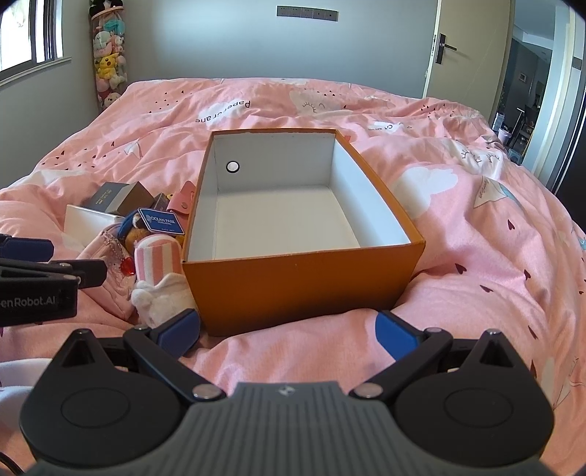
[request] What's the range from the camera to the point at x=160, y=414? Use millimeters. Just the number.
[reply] 45
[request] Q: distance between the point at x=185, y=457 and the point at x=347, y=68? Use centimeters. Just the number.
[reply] 220.7
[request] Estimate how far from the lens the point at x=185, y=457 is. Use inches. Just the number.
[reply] 1.4
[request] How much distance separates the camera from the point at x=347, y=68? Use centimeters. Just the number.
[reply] 170.7
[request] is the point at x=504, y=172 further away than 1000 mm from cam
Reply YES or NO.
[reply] NO
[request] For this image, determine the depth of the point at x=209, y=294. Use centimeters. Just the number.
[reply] 23.1
